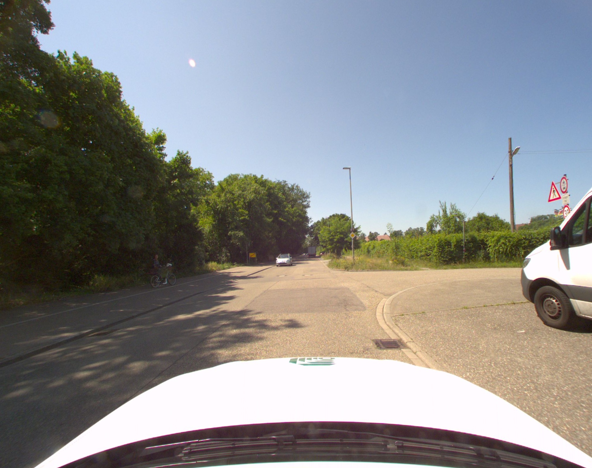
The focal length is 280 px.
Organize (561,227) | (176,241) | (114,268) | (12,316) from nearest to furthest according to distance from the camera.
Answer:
(561,227) → (12,316) → (114,268) → (176,241)

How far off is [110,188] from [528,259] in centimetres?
1382

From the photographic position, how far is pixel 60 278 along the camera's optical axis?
13.0 meters

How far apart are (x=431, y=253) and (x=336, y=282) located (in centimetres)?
973

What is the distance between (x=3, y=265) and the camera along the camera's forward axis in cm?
1023

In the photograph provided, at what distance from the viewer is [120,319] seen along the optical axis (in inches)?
306

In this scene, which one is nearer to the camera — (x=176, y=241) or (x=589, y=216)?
(x=589, y=216)

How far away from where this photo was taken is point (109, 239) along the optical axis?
13.7m

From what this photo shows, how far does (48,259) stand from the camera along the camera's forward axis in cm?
1214

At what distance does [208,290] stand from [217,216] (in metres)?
24.7

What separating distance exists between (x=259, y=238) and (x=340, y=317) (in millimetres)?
38150

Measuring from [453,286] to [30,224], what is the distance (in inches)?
553

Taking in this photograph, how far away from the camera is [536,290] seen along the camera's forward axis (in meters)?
4.72

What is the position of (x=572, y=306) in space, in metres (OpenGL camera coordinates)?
(4.19, -1.09, -4.01)

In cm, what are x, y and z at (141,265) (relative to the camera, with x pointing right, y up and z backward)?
(-943, -195, -1762)

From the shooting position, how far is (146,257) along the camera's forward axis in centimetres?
1807

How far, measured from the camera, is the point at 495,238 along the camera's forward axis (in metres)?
17.2

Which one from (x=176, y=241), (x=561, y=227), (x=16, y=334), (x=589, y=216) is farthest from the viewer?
(x=176, y=241)

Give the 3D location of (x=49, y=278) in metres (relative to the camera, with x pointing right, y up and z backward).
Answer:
(-11.47, -2.10, -13.55)

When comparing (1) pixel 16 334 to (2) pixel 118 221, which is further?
(2) pixel 118 221

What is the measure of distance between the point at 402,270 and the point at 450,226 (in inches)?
521

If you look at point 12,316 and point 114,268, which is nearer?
point 12,316

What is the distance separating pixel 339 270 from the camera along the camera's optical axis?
23153mm
